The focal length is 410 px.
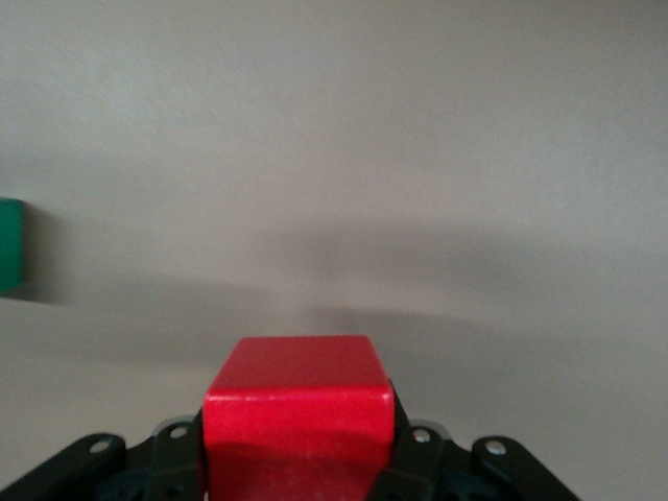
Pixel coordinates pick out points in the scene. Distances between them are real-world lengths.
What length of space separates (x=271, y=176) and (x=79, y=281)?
125 millimetres

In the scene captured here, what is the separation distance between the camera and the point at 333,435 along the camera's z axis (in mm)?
113

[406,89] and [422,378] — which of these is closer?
[406,89]

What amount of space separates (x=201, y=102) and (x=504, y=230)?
0.184 metres

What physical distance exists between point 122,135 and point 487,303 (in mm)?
228

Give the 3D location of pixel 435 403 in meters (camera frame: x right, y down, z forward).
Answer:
(0.063, 0.096, 0.254)

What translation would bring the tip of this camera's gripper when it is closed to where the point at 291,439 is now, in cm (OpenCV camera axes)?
(-0.2, -0.7, -5.1)

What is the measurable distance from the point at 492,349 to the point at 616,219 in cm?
10.6

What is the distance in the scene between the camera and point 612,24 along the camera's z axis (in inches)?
8.54

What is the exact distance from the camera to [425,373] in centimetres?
25.0

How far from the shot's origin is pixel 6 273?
211mm

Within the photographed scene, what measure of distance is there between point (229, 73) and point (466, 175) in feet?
0.461

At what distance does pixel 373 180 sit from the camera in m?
0.226

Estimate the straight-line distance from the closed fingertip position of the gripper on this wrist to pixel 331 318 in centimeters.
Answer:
7.9

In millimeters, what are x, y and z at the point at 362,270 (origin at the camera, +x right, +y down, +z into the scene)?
(15, 11, 236)

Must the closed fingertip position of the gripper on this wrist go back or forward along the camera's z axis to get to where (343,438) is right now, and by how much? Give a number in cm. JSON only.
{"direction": "back", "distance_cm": 5.0}

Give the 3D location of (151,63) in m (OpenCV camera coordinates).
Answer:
(-0.096, -0.098, 0.208)

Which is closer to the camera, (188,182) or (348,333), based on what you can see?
(188,182)

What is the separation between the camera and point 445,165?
22.7 cm

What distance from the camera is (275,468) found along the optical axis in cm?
11.3

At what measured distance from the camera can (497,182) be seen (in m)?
0.230

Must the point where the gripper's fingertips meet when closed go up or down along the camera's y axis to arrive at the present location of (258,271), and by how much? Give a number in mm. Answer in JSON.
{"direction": "up", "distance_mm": 48}

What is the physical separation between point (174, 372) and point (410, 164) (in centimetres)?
18.5

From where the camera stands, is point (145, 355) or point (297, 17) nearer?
point (297, 17)

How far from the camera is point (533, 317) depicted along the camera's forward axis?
0.247m
